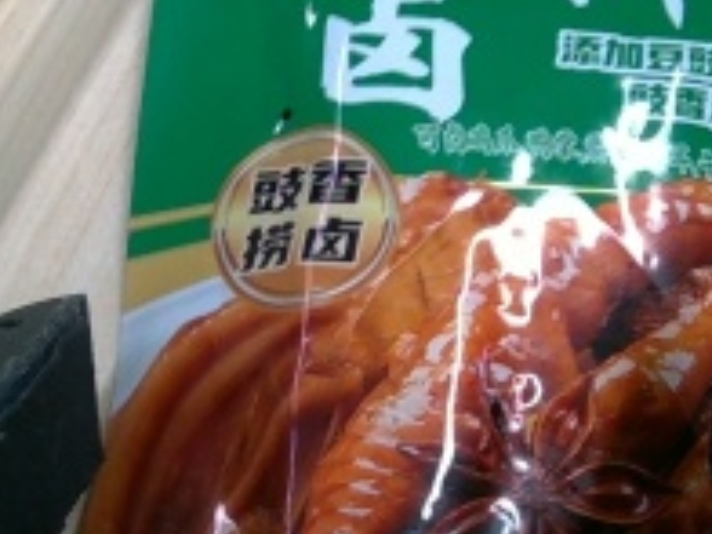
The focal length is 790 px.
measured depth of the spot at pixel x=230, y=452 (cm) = 9.6
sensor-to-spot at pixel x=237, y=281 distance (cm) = 10.5
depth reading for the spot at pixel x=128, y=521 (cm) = 8.8
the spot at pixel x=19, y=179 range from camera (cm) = 11.7
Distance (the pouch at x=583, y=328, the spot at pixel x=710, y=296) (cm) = 2.0
